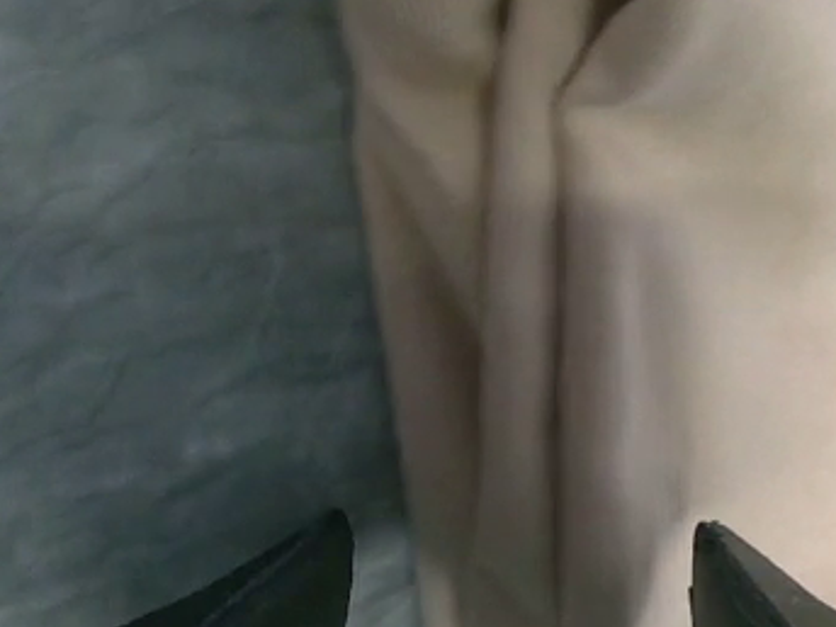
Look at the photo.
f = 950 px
(1) How far do I need to slide sideways to line up with the tan cloth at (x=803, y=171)? A rough figure will do. Say it as you would aloud.
Solution: right: four centimetres
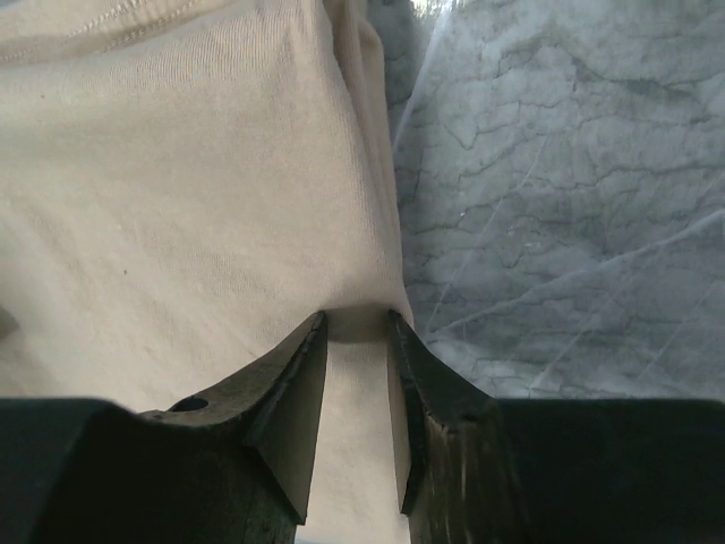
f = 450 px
(2) How far do I need to slide sideways to line up with the tan cloth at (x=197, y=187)? A rough figure will do. Say it as you would aloud.
Solution: left: five centimetres
